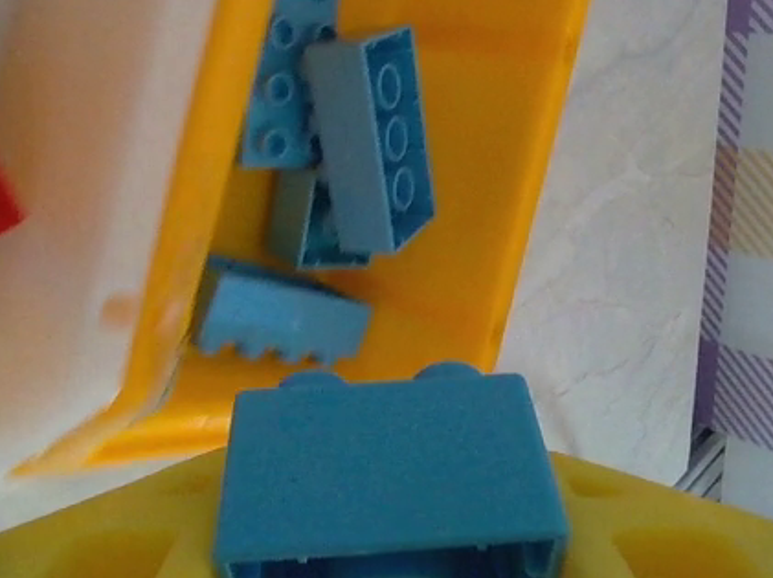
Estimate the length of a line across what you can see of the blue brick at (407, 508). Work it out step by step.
Physical size ≈ 3.1 cm
Endpoints: (221, 508), (562, 508)
Apparent size = 562 - 221 = 341 px
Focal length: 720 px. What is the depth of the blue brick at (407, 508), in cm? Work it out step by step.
Depth = focal length × physical size / apparent size = 720 × 3.1 / 341 = 6.5 cm
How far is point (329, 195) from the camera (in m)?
0.231
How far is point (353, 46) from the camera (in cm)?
20.0
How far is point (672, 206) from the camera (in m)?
0.468
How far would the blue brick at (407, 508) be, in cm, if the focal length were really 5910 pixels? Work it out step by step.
Depth = focal length × physical size / apparent size = 5910 × 3.1 / 341 = 53.7 cm
